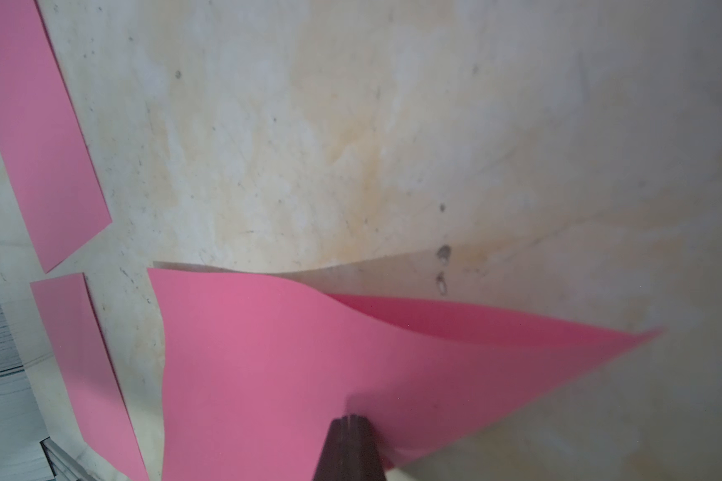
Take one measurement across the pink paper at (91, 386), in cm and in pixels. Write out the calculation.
True size ~ 16.5 cm
Opposite edges: (56, 278), (118, 470)
Size in pixels = sqrt((118 - 56)**2 + (470 - 278)**2) = 202 px
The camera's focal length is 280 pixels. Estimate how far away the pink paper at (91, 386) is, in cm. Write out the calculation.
Distance from the camera = focal length * true size / size in pixels = 280 * 16.5 / 202 = 22.9 cm
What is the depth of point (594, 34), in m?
0.045
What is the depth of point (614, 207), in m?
0.048
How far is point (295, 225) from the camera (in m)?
0.085
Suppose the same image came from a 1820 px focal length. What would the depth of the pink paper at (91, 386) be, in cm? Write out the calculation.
Distance from the camera = focal length * true size / size in pixels = 1820 * 16.5 / 202 = 148.7 cm
